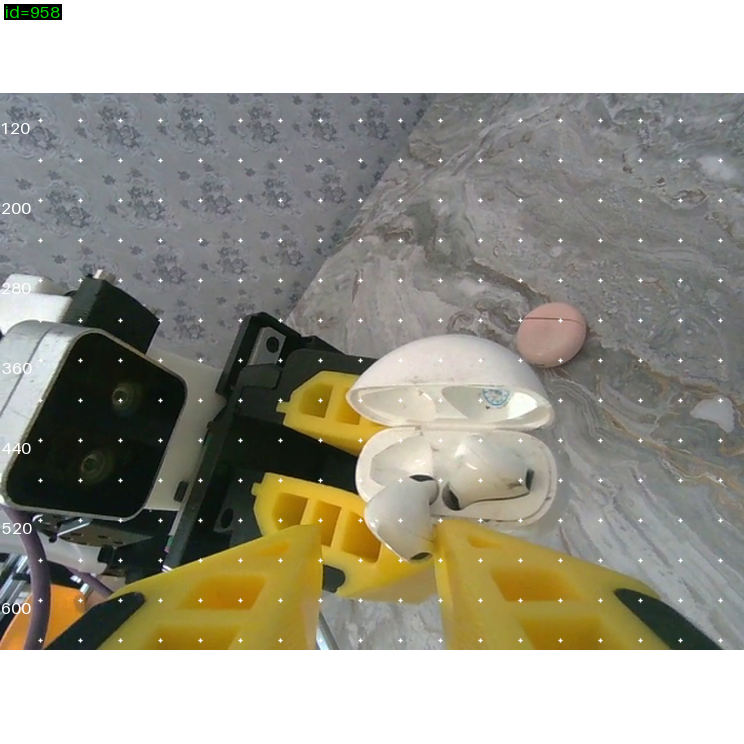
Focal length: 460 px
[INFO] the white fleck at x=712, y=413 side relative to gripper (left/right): right
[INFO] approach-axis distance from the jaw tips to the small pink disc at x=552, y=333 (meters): 0.232
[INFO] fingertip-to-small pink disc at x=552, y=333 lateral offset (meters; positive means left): -0.127
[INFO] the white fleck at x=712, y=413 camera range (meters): 0.250
